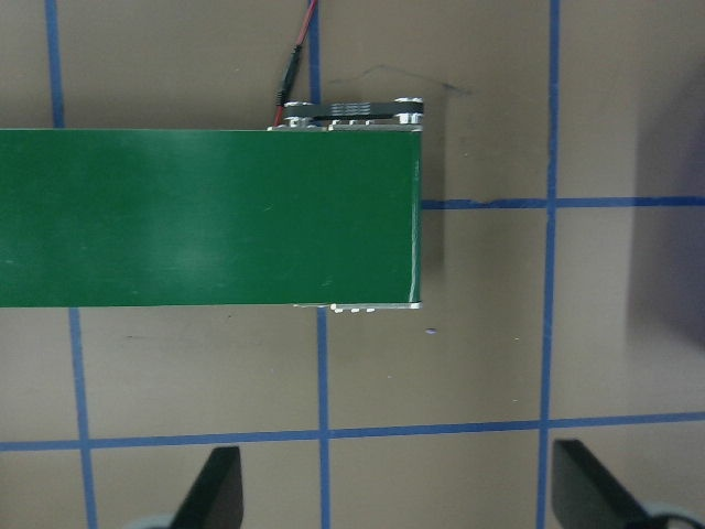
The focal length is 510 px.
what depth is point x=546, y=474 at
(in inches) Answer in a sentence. Looking through the camera, point x=546, y=474 is about 22.0in away.
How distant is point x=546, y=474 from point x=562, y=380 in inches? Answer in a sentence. distance from point x=562, y=380 to point x=546, y=474 is roughly 4.2in
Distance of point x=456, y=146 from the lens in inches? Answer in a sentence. Point x=456, y=146 is at a depth of 19.9in.
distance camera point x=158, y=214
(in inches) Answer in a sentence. The camera's distance to point x=158, y=214 comes out to 16.9in.
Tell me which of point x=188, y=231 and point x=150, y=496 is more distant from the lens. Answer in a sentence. Seen from the camera, of point x=188, y=231 and point x=150, y=496 the further one is point x=150, y=496.
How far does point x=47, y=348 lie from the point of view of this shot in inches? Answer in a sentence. The z-distance from the camera to point x=47, y=348 is 19.8in.
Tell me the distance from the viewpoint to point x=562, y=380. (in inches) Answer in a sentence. From the lens, point x=562, y=380 is about 21.5in away.
